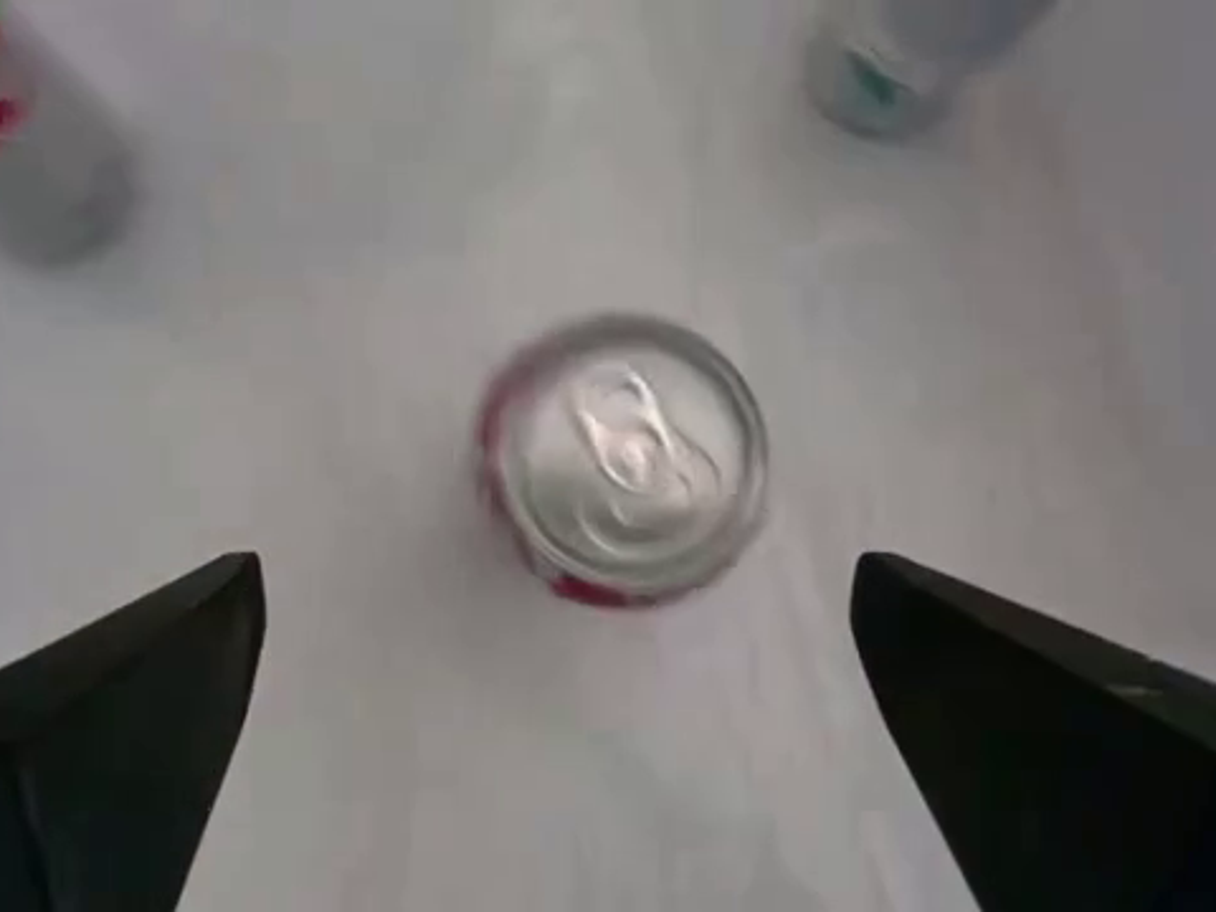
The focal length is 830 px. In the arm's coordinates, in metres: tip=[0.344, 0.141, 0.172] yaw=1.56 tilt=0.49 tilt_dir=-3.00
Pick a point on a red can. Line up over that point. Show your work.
Red can: pixel (627, 462)
Spot straight below the gripper: (569, 583)
Offset right in the image ≈ 0.012 m
Offset up in the image ≈ 0.024 m
Image right, in the arm's axes = (cos(yaw), sin(yaw)) = (cos(1.56), sin(1.56)) = (0.011, 1.000)
Image up, in the arm's axes = (-sin(yaw), cos(yaw)) = (-1.000, 0.011)
Move = offset right × image right + offset up × image up = 0.012 × (0.011, 1.000) + 0.024 × (-1.000, 0.011) = (-0.024, 0.012) m
Goal = tip + move = (0.344, 0.141) + (-0.024, 0.012) = (0.320, 0.153) m
Length of the move = √((-0.024)² + 0.012²) = 0.027 m
Lined up already (within 0.02 m)? 0.027 ≥ 0.02, so no
